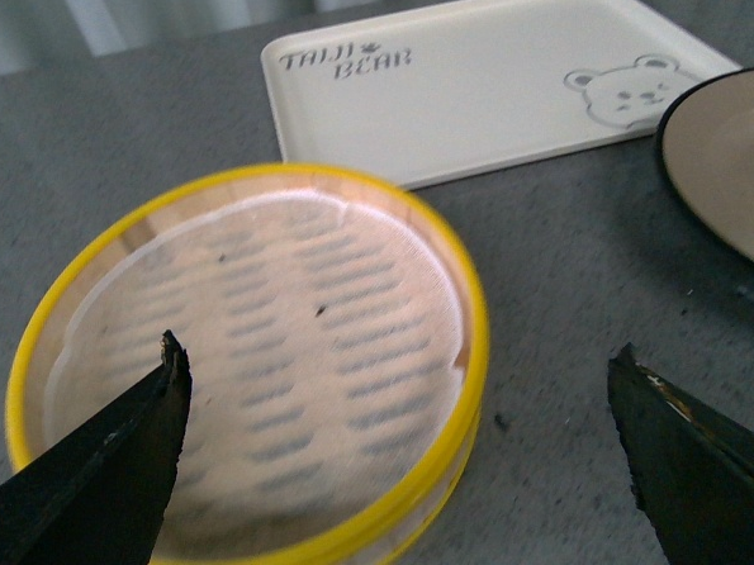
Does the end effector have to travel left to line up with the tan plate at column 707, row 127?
No.

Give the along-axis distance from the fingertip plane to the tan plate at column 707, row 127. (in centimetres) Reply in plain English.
Counting only the direction the gripper points, the tan plate at column 707, row 127 is ahead of the jaw tips by 25.6 centimetres.

